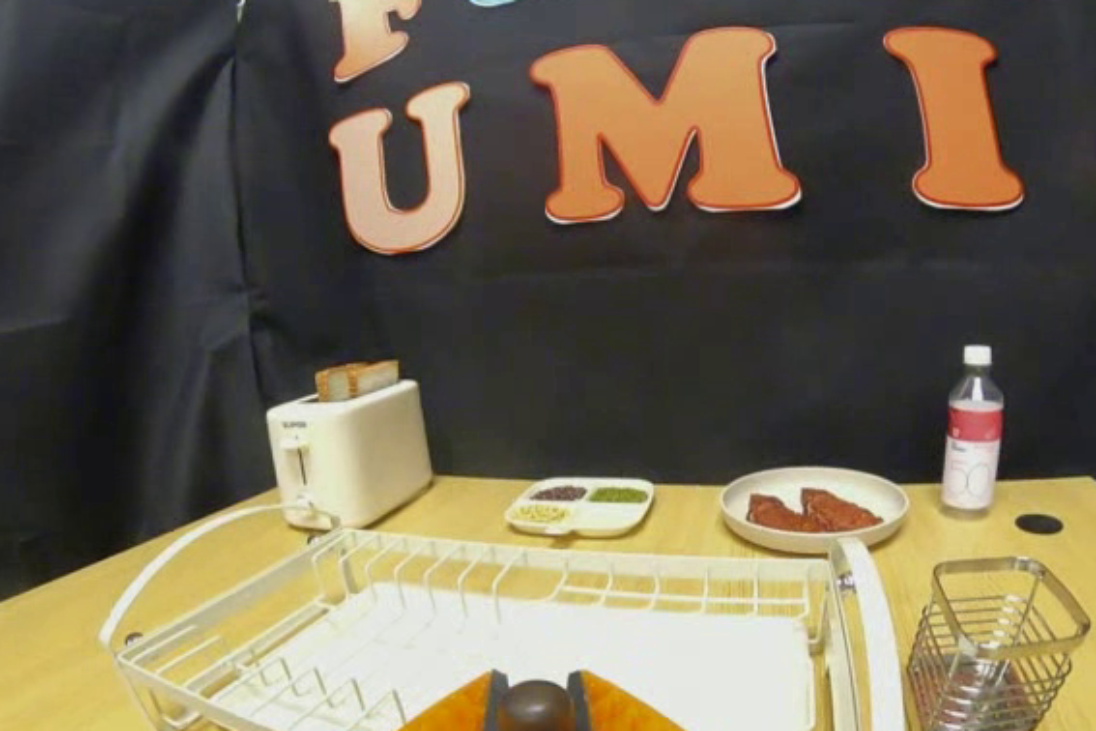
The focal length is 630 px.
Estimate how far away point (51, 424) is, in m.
0.771
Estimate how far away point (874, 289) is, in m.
0.662
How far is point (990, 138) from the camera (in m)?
0.550
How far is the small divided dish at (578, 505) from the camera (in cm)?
70.4
